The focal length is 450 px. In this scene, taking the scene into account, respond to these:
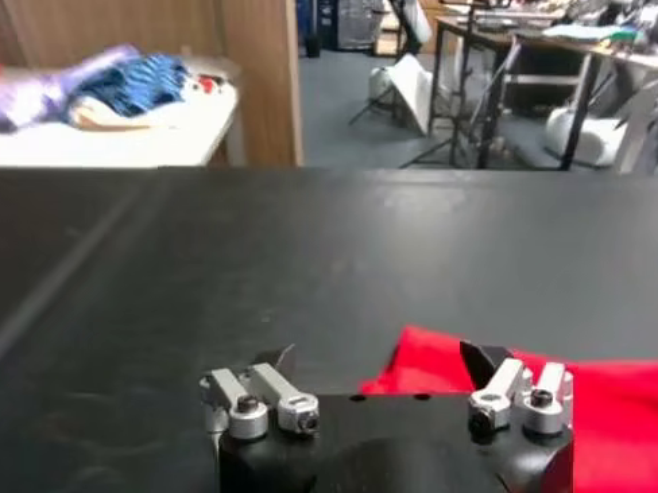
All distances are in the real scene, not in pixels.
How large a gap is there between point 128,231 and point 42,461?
0.814ft

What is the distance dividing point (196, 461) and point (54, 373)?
0.123 m

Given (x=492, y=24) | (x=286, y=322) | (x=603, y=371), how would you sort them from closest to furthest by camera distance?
(x=603, y=371) < (x=286, y=322) < (x=492, y=24)

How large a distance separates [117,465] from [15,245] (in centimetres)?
28.3

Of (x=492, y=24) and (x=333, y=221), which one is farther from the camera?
(x=492, y=24)

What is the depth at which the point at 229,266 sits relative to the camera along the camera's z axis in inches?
15.82

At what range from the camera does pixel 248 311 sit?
35.0cm

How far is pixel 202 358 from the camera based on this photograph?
1.010 ft

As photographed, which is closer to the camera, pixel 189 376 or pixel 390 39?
pixel 189 376

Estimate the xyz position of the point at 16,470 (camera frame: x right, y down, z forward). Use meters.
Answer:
(-0.163, 0.118, 0.243)

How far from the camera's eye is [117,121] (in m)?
0.710

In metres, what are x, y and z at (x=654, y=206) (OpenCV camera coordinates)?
(0.391, -0.048, 0.501)

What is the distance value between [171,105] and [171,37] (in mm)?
617

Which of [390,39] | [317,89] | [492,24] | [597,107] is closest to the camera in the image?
[492,24]

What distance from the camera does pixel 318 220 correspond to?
1.547ft

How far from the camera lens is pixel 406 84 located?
302.9 centimetres

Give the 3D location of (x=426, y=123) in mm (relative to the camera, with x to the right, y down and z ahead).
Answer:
(700, -878, 3122)

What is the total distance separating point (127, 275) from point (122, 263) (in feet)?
0.072

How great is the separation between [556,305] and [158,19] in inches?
48.65

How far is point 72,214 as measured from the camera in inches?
18.94

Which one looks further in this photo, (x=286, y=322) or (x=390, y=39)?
(x=390, y=39)

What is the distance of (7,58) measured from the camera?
1167 millimetres

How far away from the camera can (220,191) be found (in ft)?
1.734
